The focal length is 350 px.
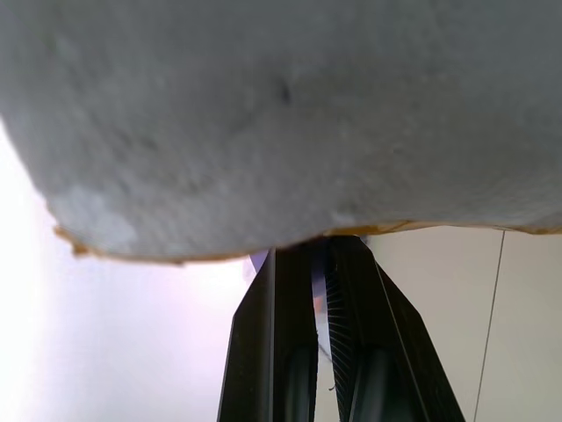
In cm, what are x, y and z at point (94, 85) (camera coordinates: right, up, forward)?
(-3.6, 2.4, 6.6)

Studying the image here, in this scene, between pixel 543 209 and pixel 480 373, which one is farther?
pixel 480 373

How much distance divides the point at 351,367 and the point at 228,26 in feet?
0.213

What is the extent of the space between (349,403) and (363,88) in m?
0.060

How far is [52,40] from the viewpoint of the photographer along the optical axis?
0.063 m

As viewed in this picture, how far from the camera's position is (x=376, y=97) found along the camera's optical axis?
0.063 meters

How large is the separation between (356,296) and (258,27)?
0.052m

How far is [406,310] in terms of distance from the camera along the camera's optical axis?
0.218 feet

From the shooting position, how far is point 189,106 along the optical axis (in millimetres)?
66

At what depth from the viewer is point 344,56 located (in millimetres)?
61

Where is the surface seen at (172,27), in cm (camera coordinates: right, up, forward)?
(-1.9, 3.2, 6.0)

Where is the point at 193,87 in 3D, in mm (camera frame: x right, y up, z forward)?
(-16, 23, 65)

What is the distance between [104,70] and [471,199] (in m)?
0.073

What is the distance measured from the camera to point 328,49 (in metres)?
0.061

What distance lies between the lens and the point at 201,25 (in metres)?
0.060

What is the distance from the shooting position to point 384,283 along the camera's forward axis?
69 mm

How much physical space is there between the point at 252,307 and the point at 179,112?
0.130 ft

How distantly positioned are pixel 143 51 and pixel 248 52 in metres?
0.019

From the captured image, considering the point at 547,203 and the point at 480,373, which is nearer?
the point at 547,203

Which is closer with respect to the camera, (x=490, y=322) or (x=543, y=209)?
(x=543, y=209)

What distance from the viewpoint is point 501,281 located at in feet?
0.893
